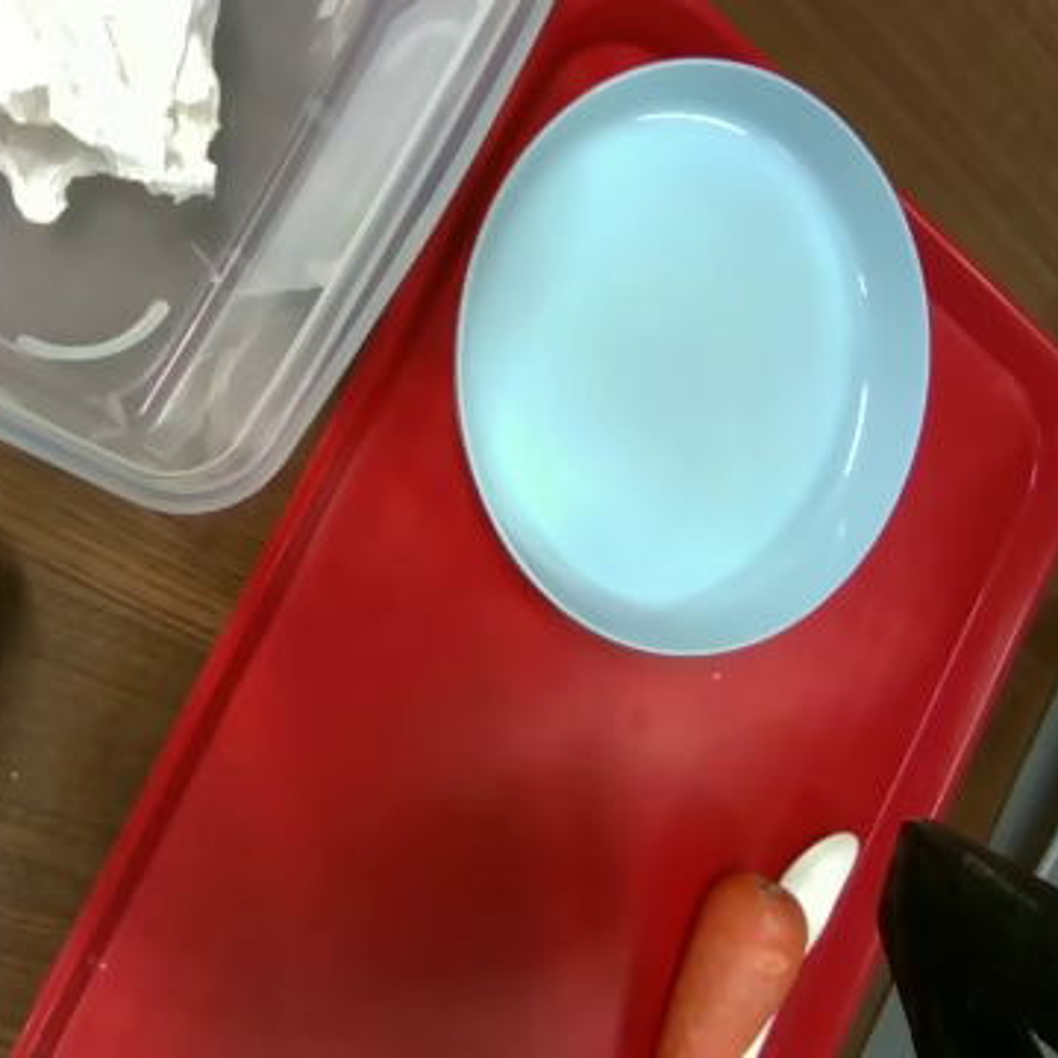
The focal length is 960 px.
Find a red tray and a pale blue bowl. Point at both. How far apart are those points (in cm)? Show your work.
Red tray: at (462, 792), depth: about 30.7 cm
Pale blue bowl: at (697, 307), depth: about 31.7 cm
Gap across the image: about 17.7 cm
Depth gap = 31.7 - 30.7 = 1.0 cm
Total distance = sqrt(gap across the image^2 + depth gap^2) = sqrt(17.7^2 + 1.0^2) = 17.7 cm
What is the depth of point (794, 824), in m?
0.368
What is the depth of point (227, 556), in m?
0.269
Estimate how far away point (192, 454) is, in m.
0.255
